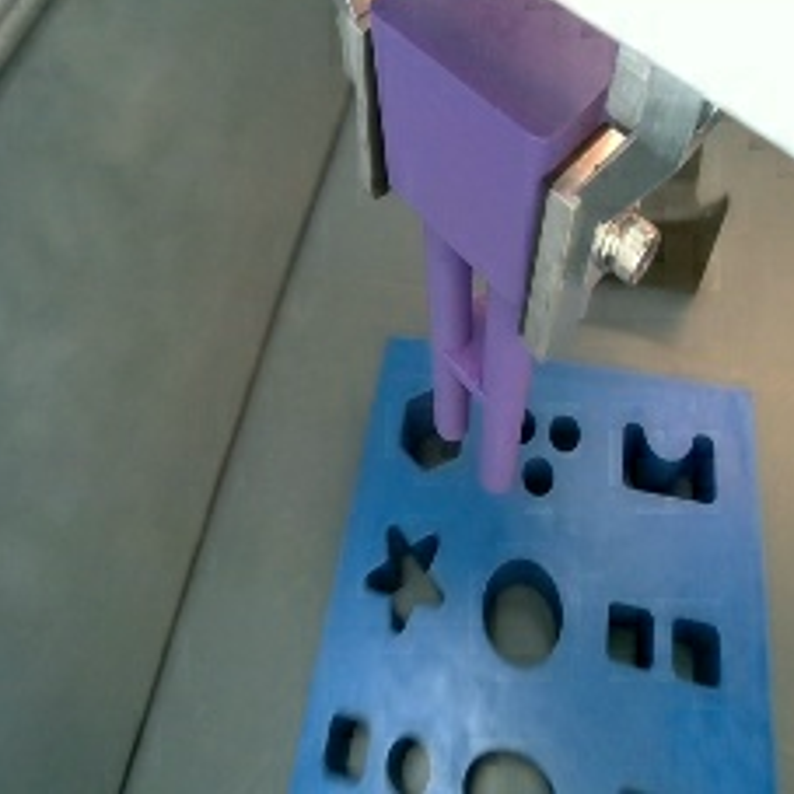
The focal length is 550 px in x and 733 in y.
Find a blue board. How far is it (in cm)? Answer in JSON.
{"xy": [631, 522], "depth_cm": 30.4}
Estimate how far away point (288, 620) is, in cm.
35.7
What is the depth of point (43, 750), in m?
0.306
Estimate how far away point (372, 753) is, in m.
0.277
